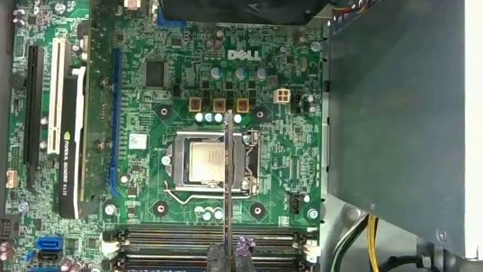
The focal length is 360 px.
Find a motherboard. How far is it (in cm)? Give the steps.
Pixel: (127, 95)
Opposite edges: (9, 133), (321, 150)
Span in the image = sqrt((321 - 9)^2 + (150 - 133)^2) = 312 px
True span: about 24.4 cm
Depth = focal length * true span / span in the image = 360 * 24.4 / 312 = 28.2 cm
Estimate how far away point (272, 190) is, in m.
0.280
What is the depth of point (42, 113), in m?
0.268
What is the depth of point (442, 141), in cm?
15.4
